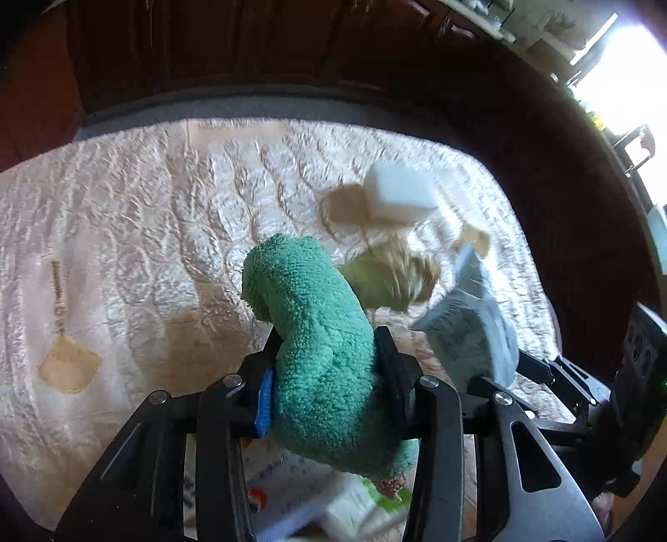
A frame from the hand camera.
what is distance of pixel (402, 340) to the camera
(in m) Just the number.

0.180

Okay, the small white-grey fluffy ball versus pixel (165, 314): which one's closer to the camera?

Not in frame.

Give a pixel on the fuzzy green cloth, and its distance along the optical axis in m.

(317, 332), 0.091 m

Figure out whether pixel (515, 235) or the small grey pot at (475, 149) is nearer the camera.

No small grey pot in this image.

Where in the image can you see the quilted desk?

(146, 208)

